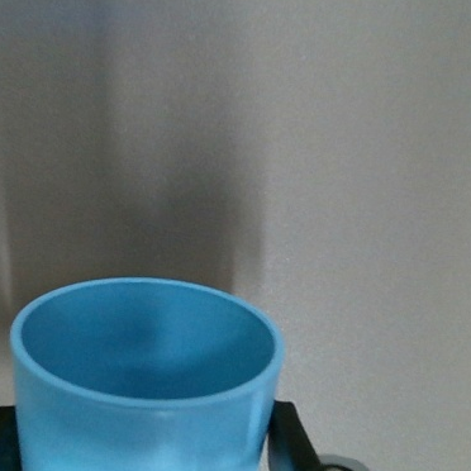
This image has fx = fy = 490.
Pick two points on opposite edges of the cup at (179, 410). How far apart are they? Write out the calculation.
Actual span ≈ 6.8 cm
Edge pixels: (17, 410), (270, 410)
Span in pixels = 270 - 17 = 253 px
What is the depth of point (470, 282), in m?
0.191
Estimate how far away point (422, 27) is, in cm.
17.1
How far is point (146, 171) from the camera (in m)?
0.168
